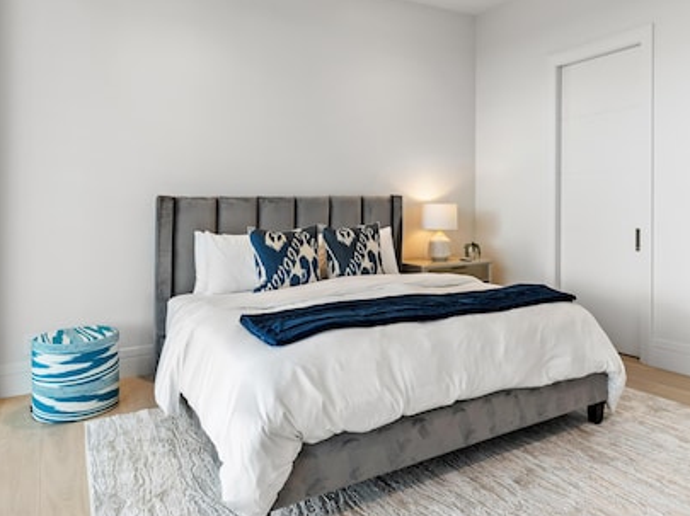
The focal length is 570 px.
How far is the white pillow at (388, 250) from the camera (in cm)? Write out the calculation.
Endpoints: (383, 227), (391, 274)
Physical size ≈ 35.8 cm
Size in pixels = sqrt((391 - 383)^2 + (274 - 227)^2) = 48 px
Distance = focal length * physical size / size in pixels = 570 * 35.8 / 48 = 425.1 cm
